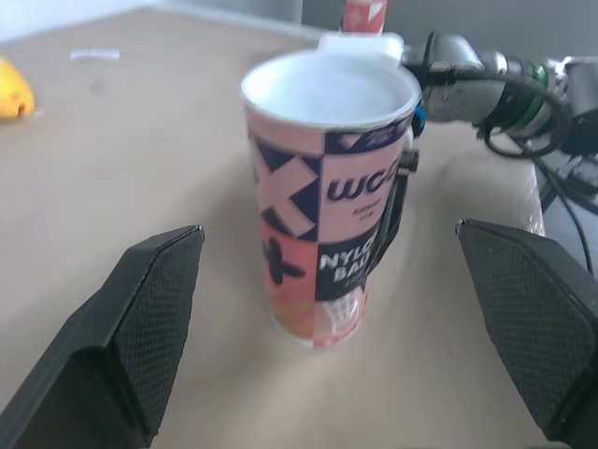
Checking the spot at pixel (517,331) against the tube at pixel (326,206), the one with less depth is the spot at pixel (517,331).
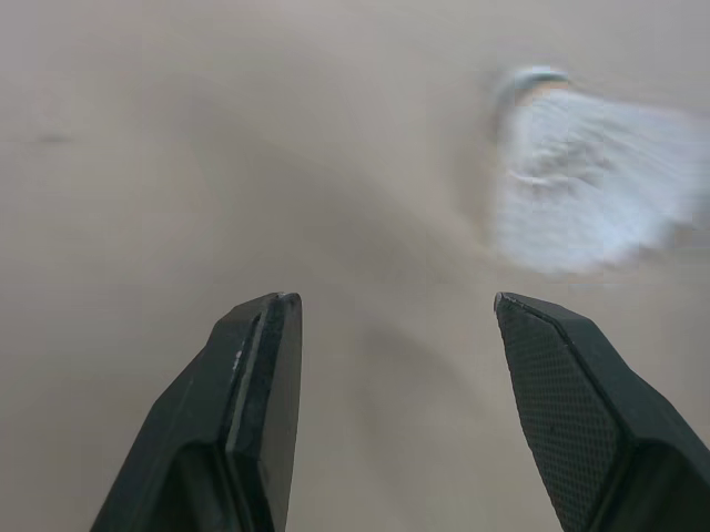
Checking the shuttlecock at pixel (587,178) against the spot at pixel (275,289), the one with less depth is the spot at pixel (275,289).
